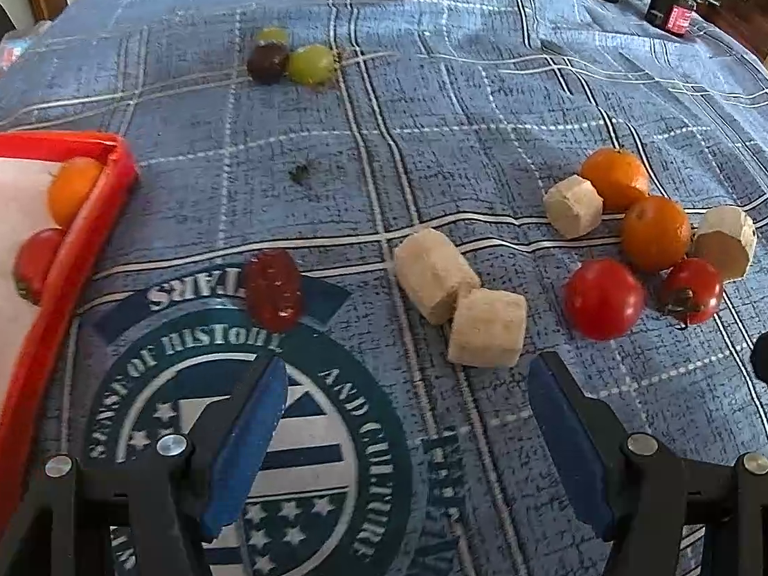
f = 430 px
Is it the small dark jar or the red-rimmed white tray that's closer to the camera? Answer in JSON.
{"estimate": "red-rimmed white tray"}
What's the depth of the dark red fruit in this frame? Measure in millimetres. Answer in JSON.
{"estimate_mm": 146}
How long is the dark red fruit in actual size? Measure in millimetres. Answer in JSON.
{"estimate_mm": 30}
